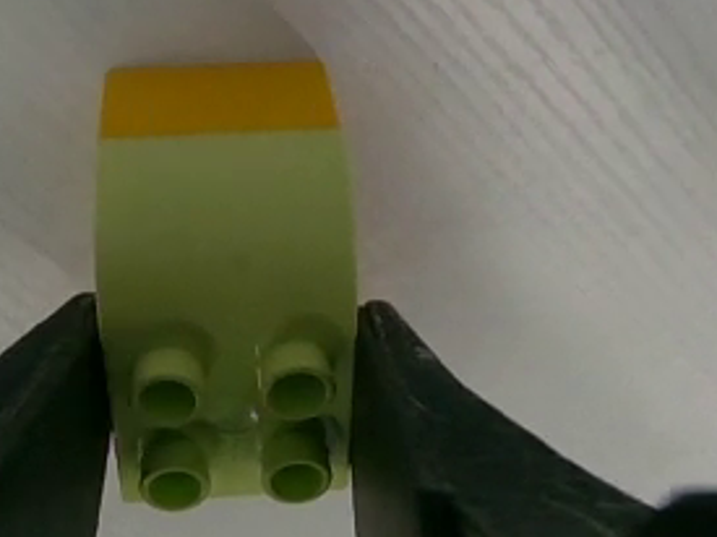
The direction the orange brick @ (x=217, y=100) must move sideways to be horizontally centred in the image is right.
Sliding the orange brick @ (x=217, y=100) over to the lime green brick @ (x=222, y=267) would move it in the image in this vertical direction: down.
